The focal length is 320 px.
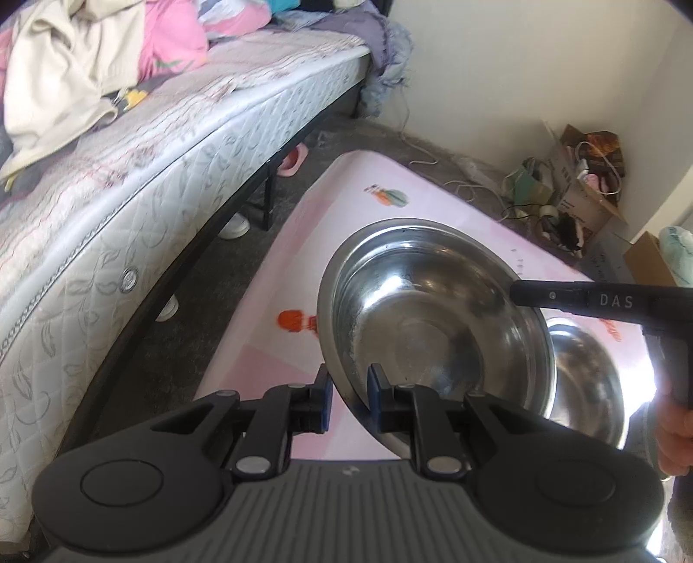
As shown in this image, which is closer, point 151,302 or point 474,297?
point 474,297

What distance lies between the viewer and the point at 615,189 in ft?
3.423

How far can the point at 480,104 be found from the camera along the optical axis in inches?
51.94

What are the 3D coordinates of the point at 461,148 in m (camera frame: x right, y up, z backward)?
(0.604, 0.790, -1.534)

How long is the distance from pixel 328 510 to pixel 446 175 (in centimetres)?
156.4

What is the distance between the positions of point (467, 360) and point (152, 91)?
0.642 meters

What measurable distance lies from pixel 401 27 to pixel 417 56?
0.845 feet

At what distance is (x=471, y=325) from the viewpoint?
0.693 feet

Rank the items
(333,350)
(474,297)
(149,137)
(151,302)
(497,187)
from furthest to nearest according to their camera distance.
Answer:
1. (497,187)
2. (151,302)
3. (149,137)
4. (474,297)
5. (333,350)

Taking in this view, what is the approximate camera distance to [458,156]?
153.0cm

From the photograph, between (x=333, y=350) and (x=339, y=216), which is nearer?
(x=333, y=350)

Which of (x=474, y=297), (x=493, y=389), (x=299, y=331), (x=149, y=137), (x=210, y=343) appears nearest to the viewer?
(x=493, y=389)

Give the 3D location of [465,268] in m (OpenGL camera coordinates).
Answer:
(0.082, 0.019, -0.216)

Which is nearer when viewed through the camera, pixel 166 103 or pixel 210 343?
pixel 166 103

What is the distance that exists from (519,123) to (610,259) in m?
0.954

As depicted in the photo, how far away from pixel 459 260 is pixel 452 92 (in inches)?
60.99

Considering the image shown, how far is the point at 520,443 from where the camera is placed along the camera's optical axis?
6.3cm

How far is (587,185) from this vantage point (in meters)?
1.063

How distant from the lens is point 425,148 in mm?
1524

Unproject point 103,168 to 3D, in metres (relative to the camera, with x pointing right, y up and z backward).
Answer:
(-0.286, 0.148, -0.274)

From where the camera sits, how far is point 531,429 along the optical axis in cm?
7.1

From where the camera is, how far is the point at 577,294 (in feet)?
0.535

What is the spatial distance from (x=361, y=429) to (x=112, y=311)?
0.397m
